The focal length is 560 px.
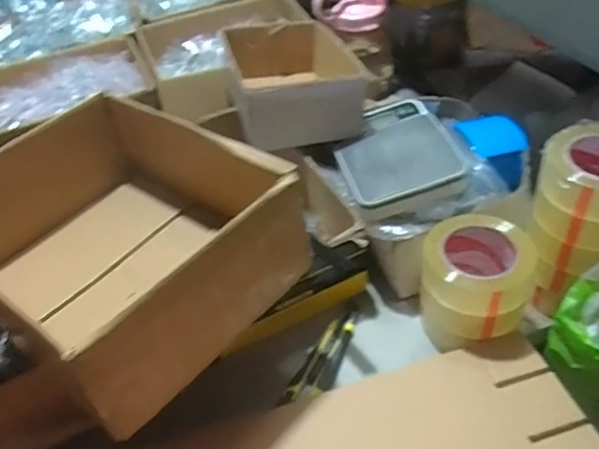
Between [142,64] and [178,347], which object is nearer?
[178,347]

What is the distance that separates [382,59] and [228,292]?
28.04 inches

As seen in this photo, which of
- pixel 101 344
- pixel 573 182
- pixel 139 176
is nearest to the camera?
pixel 101 344

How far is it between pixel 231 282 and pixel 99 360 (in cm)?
12.6

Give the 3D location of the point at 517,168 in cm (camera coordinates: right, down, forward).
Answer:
(27.6, -7.1, 70.9)

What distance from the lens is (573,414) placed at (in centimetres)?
53.6

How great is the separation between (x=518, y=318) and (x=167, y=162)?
487 millimetres

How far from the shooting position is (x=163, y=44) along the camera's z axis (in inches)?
45.61

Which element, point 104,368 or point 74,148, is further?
point 74,148

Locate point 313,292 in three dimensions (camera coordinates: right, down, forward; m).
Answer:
(0.017, 0.083, 0.680)

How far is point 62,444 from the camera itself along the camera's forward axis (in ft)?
1.935

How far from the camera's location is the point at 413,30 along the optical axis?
1060mm

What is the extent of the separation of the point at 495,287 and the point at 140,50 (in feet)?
2.756

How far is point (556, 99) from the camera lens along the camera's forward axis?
898 mm

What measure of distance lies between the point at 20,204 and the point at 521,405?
1.895ft

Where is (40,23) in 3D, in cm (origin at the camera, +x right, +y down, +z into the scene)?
(-54.3, -42.1, 117.5)

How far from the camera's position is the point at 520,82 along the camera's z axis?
946mm

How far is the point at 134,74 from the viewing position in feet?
3.423

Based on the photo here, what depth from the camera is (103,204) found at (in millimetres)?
708

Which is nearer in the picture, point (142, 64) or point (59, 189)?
point (59, 189)

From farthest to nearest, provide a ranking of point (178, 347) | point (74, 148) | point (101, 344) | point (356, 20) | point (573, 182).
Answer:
point (356, 20) > point (74, 148) > point (573, 182) > point (178, 347) > point (101, 344)

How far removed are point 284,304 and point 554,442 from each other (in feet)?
1.022

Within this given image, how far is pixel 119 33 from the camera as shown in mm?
1163
